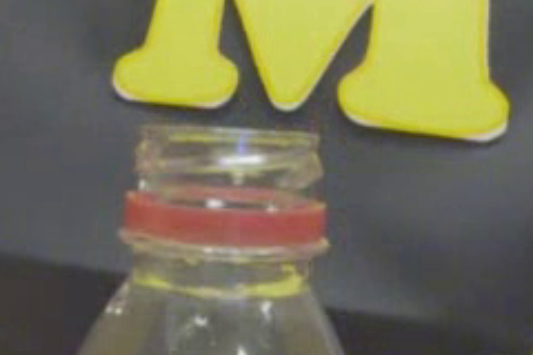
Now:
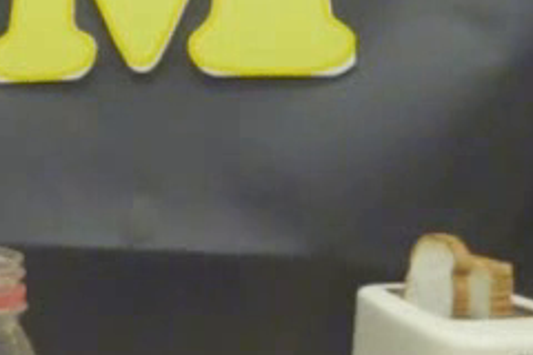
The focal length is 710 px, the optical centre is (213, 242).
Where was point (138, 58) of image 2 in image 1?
[283, 95]
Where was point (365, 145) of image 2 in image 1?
[502, 214]
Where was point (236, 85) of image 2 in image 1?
[382, 137]
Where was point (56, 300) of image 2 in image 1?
hidden
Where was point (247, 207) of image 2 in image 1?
[377, 263]
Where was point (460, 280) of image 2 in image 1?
out of view
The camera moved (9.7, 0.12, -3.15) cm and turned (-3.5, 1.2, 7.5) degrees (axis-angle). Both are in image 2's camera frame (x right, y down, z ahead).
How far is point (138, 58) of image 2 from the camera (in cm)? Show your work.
In image 1: (283, 95)
Lens distortion: too large to triangulate
Estimated depth ≈ 64.2 cm
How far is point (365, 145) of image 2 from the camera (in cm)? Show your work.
In image 1: (502, 214)
Lens distortion: too large to triangulate
Estimated depth ≈ 60.6 cm
